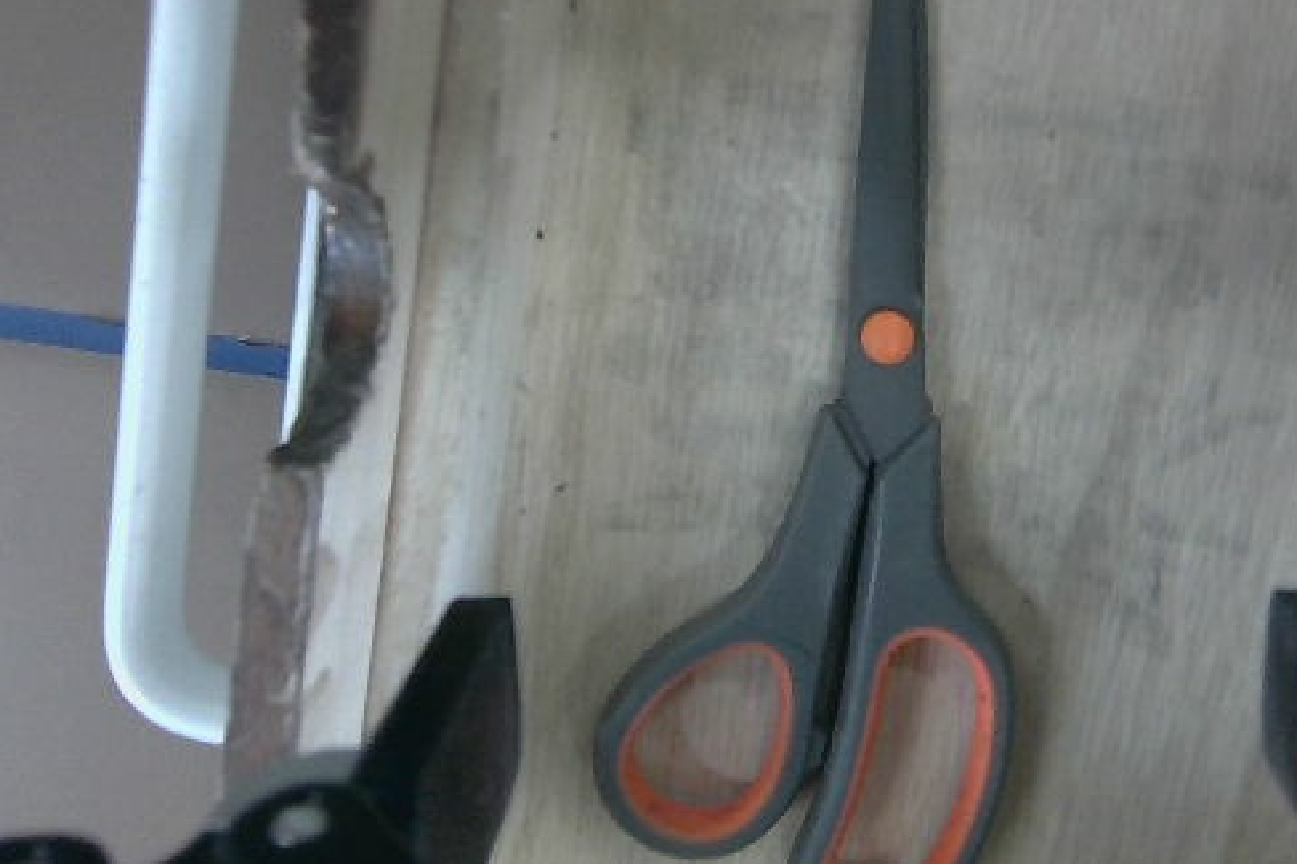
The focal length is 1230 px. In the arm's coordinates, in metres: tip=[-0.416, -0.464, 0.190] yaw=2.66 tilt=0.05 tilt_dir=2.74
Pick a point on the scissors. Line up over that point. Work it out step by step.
Scissors: pixel (849, 663)
Going straight down, the gripper lands at: (843, 555)
Error right in the image ≈ 0.001 m
Error up in the image ≈ -0.021 m
Image right, in the arm's axes = (cos(yaw), sin(yaw)) = (cos(2.66), sin(2.66)) = (-0.886, 0.463)
Image up, in the arm's axes = (-sin(yaw), cos(yaw)) = (-0.463, -0.886)
Move = error right × image right + error up × image up = 0.001 × (-0.886, 0.463) + (-0.021) × (-0.463, -0.886) = (0.009, 0.019) m
New position = tip + move = (-0.416, -0.464) + (0.009, 0.019) = (-0.407, -0.445) m
Length of the move = √(0.009² + 0.019²) = 0.021 m
Already lined up (within 0.02 m)? 0.021 ≥ 0.02, so no
